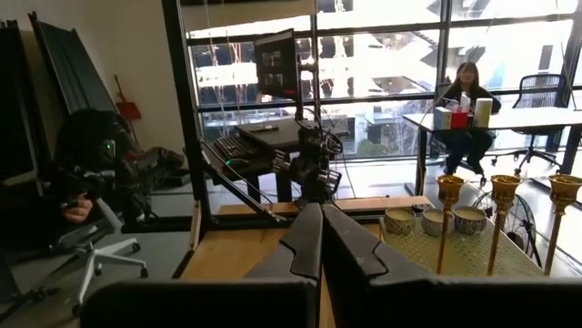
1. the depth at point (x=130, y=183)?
0.95 m
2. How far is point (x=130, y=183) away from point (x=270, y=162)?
0.62 m
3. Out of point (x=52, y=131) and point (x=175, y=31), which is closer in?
Point (x=175, y=31)
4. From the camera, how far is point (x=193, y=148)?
0.86 m
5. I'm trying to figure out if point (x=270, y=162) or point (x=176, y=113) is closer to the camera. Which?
Point (x=270, y=162)
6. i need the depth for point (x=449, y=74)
3.62 m
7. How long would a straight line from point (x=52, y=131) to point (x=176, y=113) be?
1.51 m
